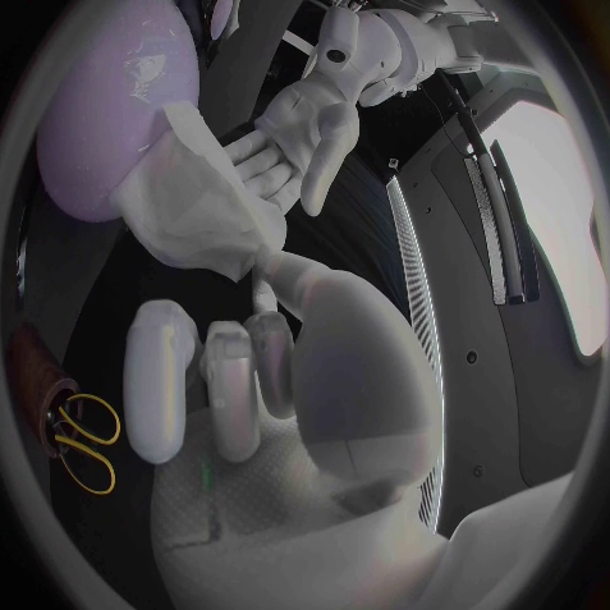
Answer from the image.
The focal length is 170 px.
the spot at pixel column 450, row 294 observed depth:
1.147 meters
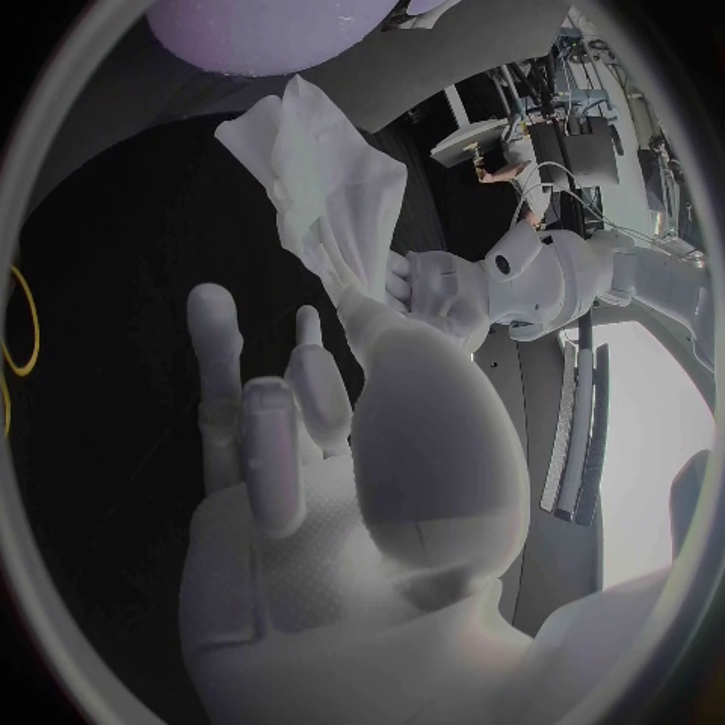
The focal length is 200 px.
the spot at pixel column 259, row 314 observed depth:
0.540 meters
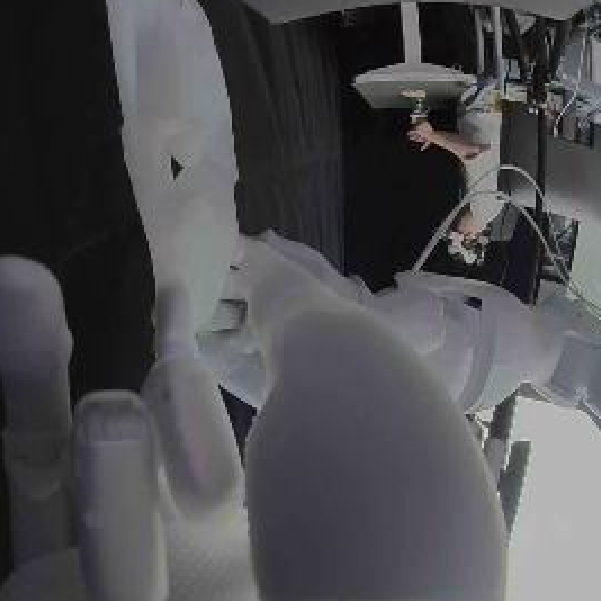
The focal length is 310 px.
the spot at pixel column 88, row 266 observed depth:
0.525 meters
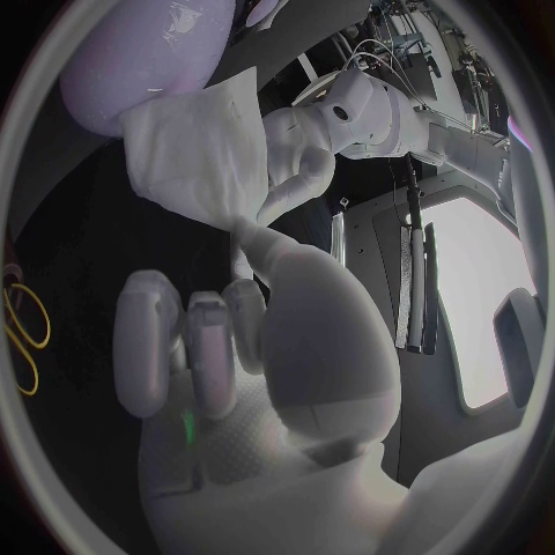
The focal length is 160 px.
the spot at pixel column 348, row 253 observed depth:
2.055 meters
